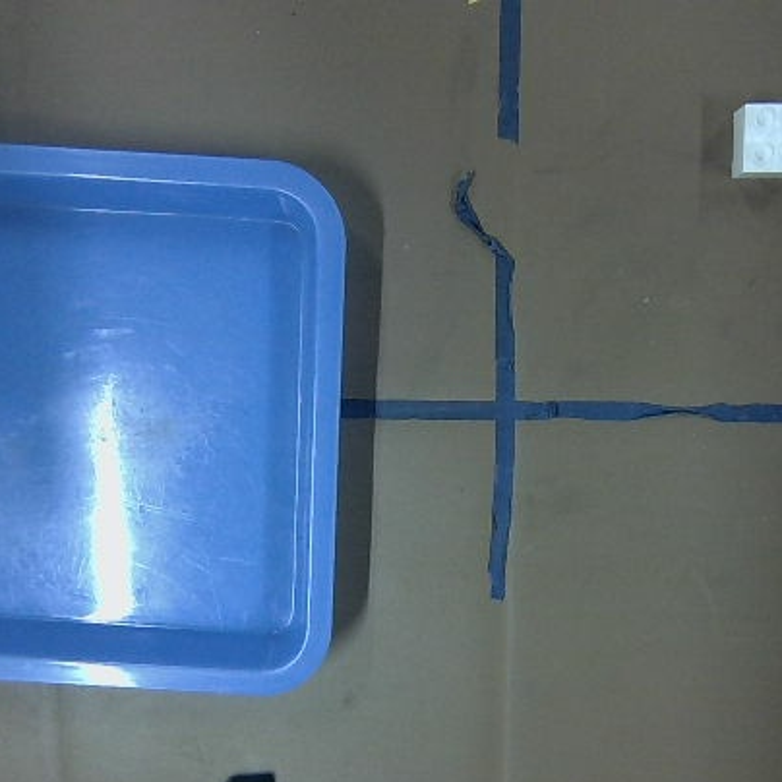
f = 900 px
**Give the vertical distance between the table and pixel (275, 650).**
1.7 cm.

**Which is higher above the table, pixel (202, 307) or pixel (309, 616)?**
Pixel (309, 616).

